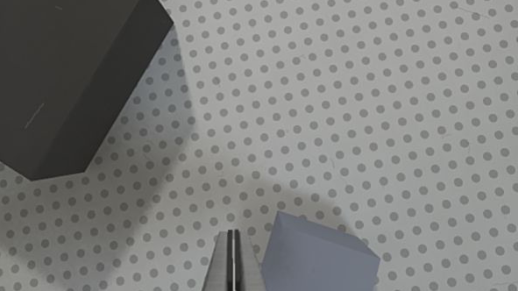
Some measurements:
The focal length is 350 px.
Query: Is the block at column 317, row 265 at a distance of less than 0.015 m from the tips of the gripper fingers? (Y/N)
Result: N
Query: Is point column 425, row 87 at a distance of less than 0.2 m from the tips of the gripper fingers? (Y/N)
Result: Y
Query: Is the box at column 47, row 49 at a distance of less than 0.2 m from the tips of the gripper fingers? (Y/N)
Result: Y
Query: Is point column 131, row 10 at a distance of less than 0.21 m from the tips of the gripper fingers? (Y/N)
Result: Y
